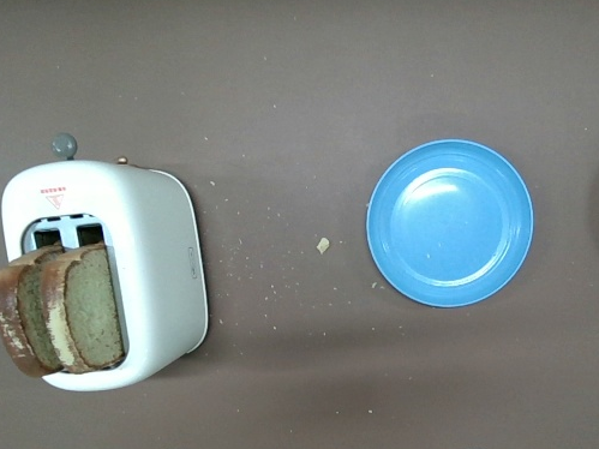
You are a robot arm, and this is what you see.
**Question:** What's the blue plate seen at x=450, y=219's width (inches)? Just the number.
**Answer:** 7.8

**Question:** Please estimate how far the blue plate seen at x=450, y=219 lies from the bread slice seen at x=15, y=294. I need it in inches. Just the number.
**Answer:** 17.6

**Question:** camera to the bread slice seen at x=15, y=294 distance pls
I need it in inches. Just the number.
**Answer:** 14.6

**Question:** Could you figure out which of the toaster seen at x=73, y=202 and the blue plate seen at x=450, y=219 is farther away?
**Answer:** blue plate

